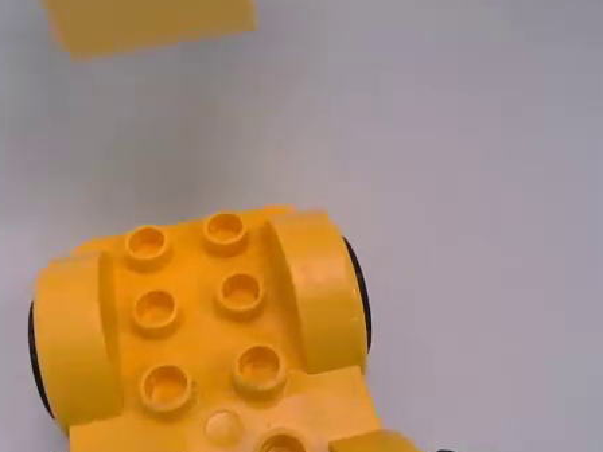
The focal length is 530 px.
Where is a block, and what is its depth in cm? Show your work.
Position in the image: (150, 4)
Edge pixels: (47, 12), (256, 12)
Size in pixels = 256 - 47 = 209 px
Physical size: about 3.3 cm
Depth = focal length * physical size / size in pixels = 530 * 3.3 / 209 = 8.4 cm
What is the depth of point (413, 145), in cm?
15.9
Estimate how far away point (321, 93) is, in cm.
17.5
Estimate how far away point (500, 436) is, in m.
0.108
